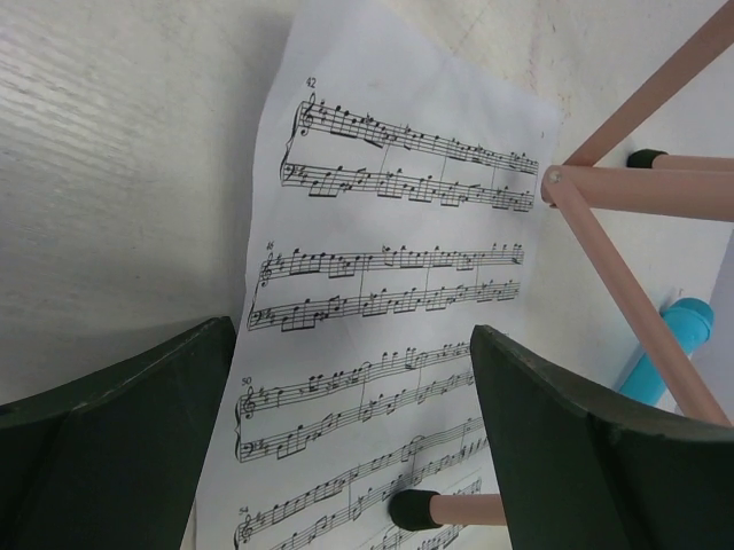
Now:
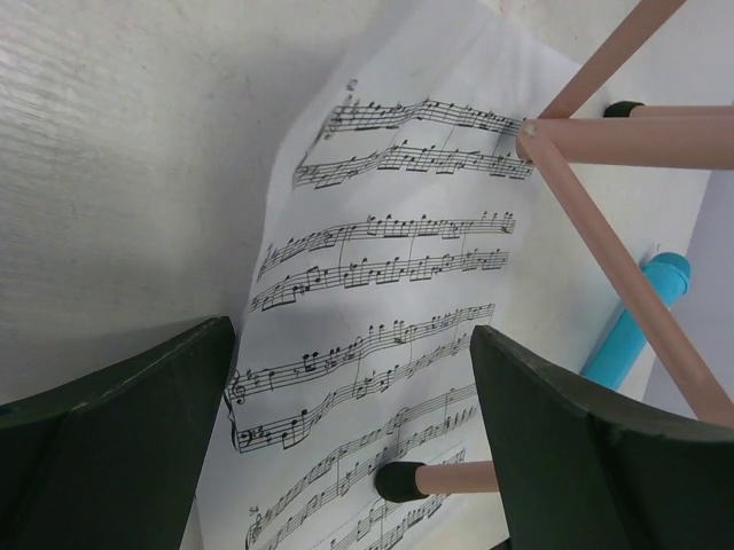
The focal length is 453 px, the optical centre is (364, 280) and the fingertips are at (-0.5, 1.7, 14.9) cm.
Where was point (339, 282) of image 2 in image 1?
[358, 311]
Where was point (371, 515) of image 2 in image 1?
[384, 541]
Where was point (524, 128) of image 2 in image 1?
[549, 174]
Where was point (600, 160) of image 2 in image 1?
[622, 207]
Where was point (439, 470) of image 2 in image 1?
[454, 500]
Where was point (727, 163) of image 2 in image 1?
out of view
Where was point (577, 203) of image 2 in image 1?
[598, 247]
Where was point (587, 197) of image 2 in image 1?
[607, 239]
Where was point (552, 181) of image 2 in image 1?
[574, 224]
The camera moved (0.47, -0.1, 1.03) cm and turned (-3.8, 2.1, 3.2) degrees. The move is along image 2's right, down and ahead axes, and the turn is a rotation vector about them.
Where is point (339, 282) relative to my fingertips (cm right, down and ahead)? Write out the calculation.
Same point in image 1: (358, 311)
Lens distortion: small
With the camera's turn undone = (358, 311) rotated by (3.8, -2.1, -3.2) degrees = (342, 282)
Parallax in x = 342 - 339 = 3 px, too small to triangulate
Estimated depth ≈ 18.6 cm
Right of the camera = (x - centre x) × depth / focal length = (339 - 364) × 18.6 / 453 = -1.0 cm
Down from the camera = (y - centre y) × depth / focal length = (282 - 280) × 18.6 / 453 = 0.1 cm
From the fingertips = (right, down, depth) - fingertips = (-1.0, 0.1, 18.6) - (-0.5, 1.7, 14.9) = (-0.5, -1.6, 3.7) cm
If I closed now, would that point be between the fingertips? no
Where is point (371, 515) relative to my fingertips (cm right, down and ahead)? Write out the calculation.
Same point in image 1: (384, 541)
Lens distortion: small, but the shift is too small to rely on once the turn is undone
Estimated depth ≈ 23.9 cm
Right of the camera = (x - centre x) × depth / focal length = (371 - 364) × 23.9 / 453 = 0.4 cm
Down from the camera = (y - centre y) × depth / focal length = (515 - 280) × 23.9 / 453 = 12.4 cm
From the fingertips = (right, down, depth) - fingertips = (0.4, 12.4, 23.9) - (-0.5, 1.7, 14.9) = (0.9, 10.7, 9.0) cm
If I closed now, would that point be between the fingertips? no
